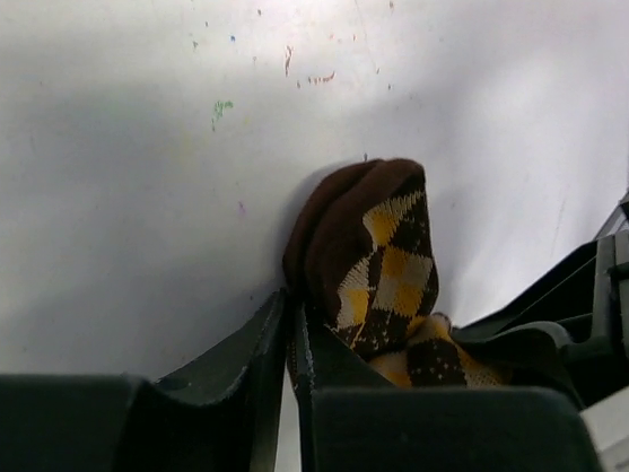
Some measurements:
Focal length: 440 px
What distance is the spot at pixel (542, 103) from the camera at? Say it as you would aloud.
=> thirty centimetres
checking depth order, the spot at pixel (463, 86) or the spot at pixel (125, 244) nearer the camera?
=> the spot at pixel (125, 244)
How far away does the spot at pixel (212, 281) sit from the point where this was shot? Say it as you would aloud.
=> thirteen centimetres
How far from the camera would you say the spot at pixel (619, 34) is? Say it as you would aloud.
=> forty-two centimetres
